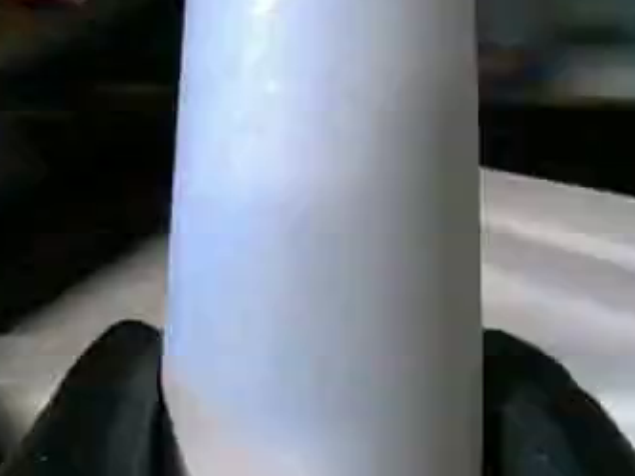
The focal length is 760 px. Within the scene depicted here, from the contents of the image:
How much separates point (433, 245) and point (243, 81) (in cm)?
2.9

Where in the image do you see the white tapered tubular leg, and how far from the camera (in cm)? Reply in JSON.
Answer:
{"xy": [326, 274], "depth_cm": 8.2}

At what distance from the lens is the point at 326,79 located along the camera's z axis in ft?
0.29

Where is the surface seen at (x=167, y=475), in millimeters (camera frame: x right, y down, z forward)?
(-17, 27, 83)

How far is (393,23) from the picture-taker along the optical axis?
0.295 ft

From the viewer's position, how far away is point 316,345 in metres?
0.08

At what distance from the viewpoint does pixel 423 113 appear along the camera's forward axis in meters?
0.09

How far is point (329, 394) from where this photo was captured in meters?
0.08

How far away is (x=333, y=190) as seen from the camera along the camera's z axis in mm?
84

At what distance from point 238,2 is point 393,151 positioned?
26mm

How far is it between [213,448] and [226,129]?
3.6cm

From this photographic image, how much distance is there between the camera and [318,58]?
0.09 m

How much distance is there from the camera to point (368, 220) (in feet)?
0.28

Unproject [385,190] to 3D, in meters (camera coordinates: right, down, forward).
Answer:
(0.007, -0.005, 0.085)
